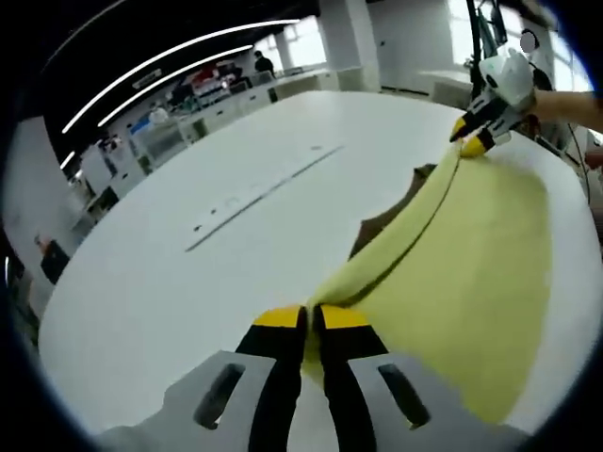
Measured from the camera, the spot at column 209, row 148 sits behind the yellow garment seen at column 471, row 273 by 38.8 cm.
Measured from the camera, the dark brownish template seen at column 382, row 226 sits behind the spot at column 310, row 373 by 7.4 cm.
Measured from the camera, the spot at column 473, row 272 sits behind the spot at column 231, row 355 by 6.5 cm.
